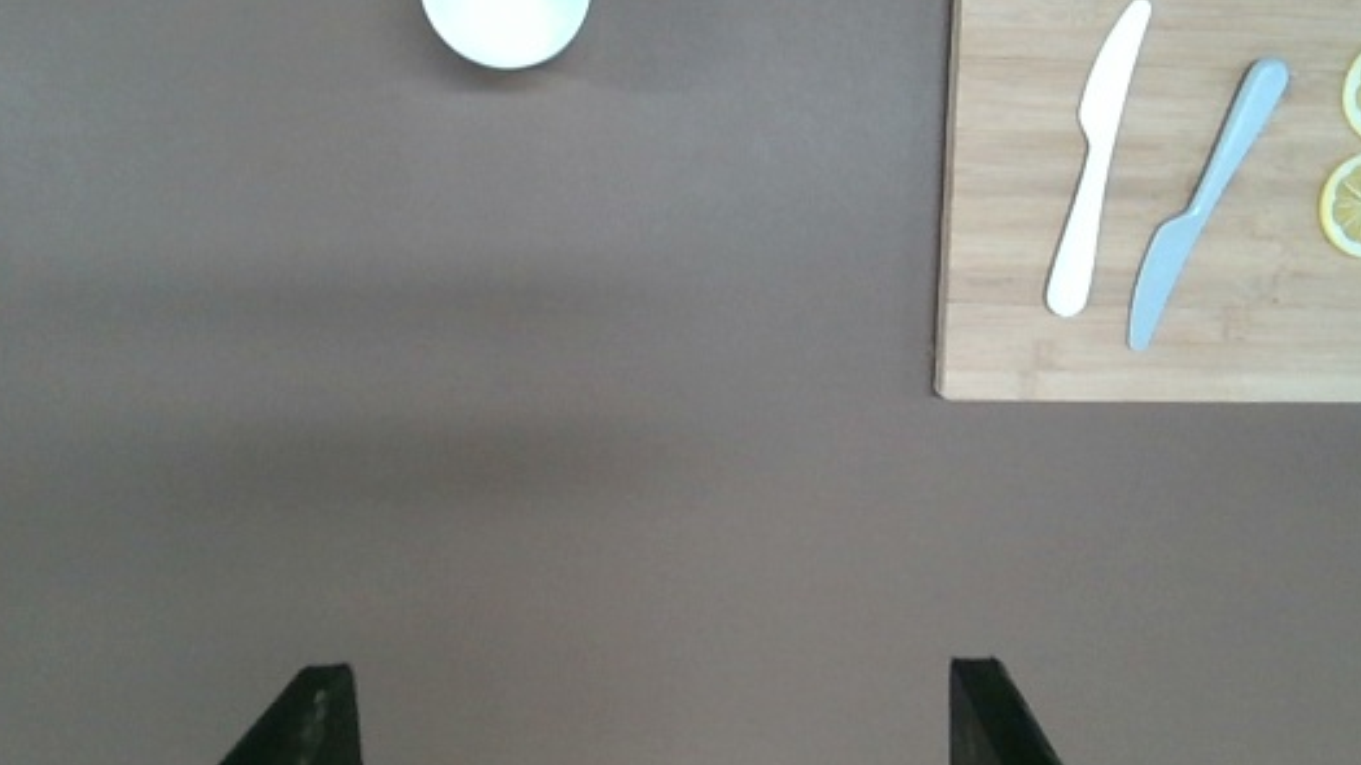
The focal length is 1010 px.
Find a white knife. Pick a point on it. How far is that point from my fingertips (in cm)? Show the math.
Where the fingertips would meet: pixel (653, 677), depth ≈ 16.4 cm
White knife: pixel (1113, 68), depth ≈ 54.0 cm
Ahead = object depth - fingertip depth = 54.0 - 16.4 = 37.6 cm
Right of the fingertips ≈ 22.4 cm
Down from the fingertips ≈ -19.1 cm
Distance = sqrt(ahead^2 + right^2 + down^2) = sqrt(37.6^2 + 22.4^2 + (-19.1)^2) = 47.8 cm
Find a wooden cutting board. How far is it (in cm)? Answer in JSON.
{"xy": [1274, 315], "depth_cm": 56.6}
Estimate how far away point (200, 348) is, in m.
0.537
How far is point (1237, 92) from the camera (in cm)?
54.7
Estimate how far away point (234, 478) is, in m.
0.547
